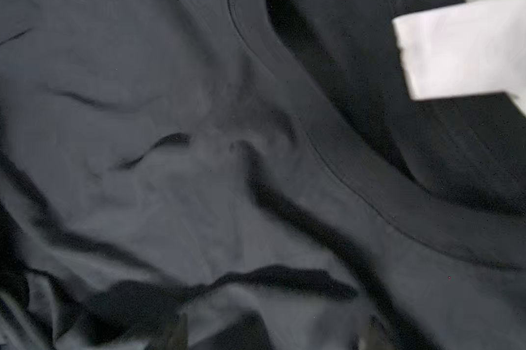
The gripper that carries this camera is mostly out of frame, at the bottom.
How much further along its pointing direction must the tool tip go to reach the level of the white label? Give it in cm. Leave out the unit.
6.5

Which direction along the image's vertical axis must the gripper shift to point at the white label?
up

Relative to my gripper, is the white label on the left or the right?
right

